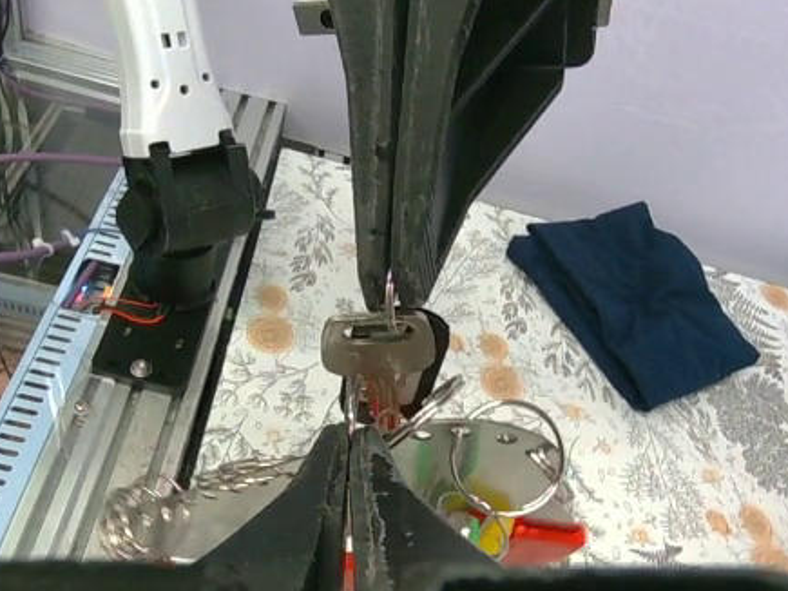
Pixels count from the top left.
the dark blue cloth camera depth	68.7 centimetres
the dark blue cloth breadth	20.7 centimetres
